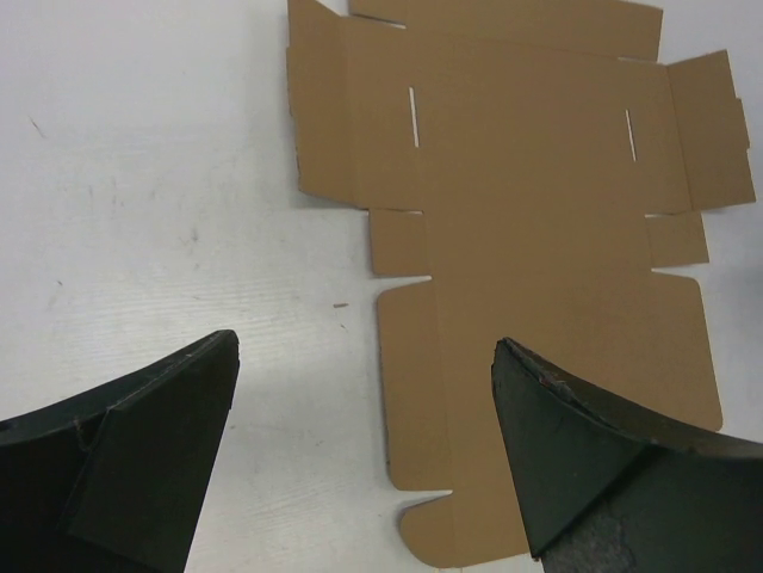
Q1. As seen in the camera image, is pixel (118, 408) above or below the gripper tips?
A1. Below.

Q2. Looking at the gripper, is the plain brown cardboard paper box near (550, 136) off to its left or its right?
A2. right

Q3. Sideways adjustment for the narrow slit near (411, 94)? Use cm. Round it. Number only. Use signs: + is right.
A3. +3

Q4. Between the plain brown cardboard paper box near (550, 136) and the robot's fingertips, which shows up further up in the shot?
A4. The plain brown cardboard paper box near (550, 136).

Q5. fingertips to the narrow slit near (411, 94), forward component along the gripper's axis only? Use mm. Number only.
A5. 335

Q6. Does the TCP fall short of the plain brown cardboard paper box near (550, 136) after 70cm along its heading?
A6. No.

